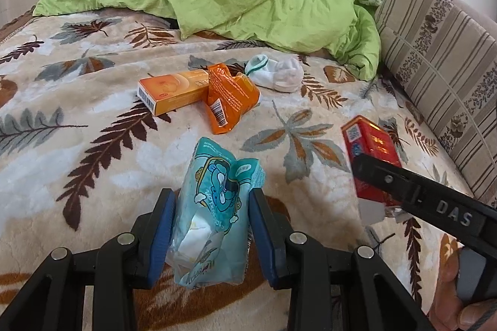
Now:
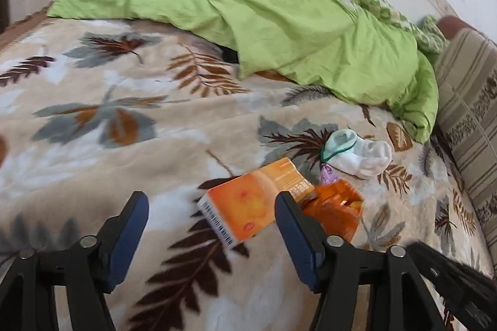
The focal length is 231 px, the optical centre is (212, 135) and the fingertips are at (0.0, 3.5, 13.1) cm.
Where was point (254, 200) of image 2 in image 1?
[169, 85]
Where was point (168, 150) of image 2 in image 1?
[120, 71]
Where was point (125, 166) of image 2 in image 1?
[91, 79]
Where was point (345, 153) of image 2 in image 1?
[259, 71]
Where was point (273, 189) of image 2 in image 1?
[185, 81]
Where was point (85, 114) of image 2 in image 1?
[68, 63]
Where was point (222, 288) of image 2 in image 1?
[149, 137]
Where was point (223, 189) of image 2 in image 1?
[148, 80]
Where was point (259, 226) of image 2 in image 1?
[171, 96]
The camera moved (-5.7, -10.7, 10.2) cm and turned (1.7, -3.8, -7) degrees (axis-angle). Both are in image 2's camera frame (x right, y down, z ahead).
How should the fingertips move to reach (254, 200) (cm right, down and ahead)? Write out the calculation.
Match in image 1: (169, 85)
Lens distortion: small
With the camera's turn undone = (169, 85) rotated by (-1.7, 3.8, 7) degrees = (191, 89)
Shift in y = 89 - 200 = -111 px
Pixels from centre = 89 - 135 = -46 px
Depth = (focal length * move down - pixels from centre * move ahead) / shift = (231 * (-10.7) - (-46) * 10.2) / (-111) = (-2471.7 - (-469.2)) / (-111) = -2002.5 / (-111) = 18.0 cm
Right of the camera ~ 3.4 cm
Down from the camera ~ 5.3 cm
From the fingertips = (right, down, depth) - fingertips = (3.4, 5.3, 18.0) - (0.0, 3.5, 13.1) = (3.4, 1.8, 4.9) cm
Between the fingers? no
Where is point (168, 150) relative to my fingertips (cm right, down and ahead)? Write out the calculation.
Match in image 1: (120, 71)
Lens distortion: too large to triangulate
Estimated depth ~ 20.4 cm
Right of the camera = (x - centre x) * depth / focal length = (168 - 212) * 20.4 / 231 = -3.9 cm
Down from the camera = (y - centre y) * depth / focal length = (150 - 135) * 20.4 / 231 = 1.3 cm
From the fingertips = (right, down, depth) - fingertips = (-3.9, 1.3, 20.4) - (0.0, 3.5, 13.1) = (-3.9, -2.2, 7.3) cm
Between the fingers? no
